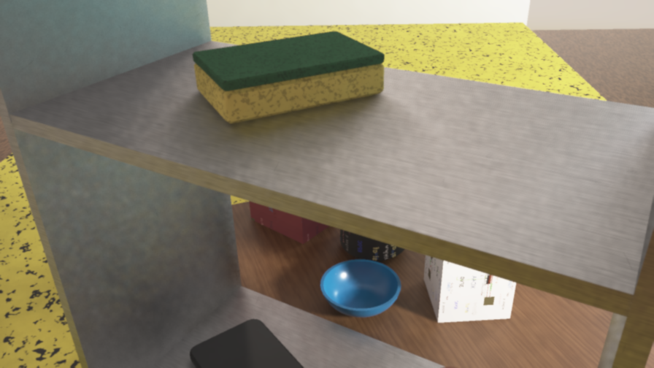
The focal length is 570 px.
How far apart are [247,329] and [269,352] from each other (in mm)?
37

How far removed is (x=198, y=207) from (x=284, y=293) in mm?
149

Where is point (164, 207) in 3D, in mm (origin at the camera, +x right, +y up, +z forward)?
(-135, -20, 476)

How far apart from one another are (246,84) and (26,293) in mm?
450

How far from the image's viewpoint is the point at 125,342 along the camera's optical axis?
474mm

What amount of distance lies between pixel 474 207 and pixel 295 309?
363 mm

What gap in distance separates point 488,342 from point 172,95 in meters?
0.366

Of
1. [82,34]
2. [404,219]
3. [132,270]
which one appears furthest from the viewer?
[132,270]

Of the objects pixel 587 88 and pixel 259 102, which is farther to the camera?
pixel 587 88

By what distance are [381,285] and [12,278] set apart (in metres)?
0.413

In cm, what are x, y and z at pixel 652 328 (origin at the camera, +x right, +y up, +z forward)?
(10.7, -4.7, 18.9)

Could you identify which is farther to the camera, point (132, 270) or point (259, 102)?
point (132, 270)

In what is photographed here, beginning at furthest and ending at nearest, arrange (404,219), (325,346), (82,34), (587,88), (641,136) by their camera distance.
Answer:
(587,88), (325,346), (82,34), (641,136), (404,219)

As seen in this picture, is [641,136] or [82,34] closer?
[641,136]

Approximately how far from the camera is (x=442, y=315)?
1.827 ft

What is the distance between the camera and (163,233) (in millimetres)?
482

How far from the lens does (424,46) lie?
141.9 centimetres

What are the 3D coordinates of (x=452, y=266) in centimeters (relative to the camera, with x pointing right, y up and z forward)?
(11.5, -7.6, 52.9)

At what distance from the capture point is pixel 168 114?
33.7 cm

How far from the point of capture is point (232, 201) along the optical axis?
2.564 ft

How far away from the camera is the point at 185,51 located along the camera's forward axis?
452 mm

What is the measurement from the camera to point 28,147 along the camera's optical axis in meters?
0.358

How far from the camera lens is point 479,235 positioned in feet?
0.721
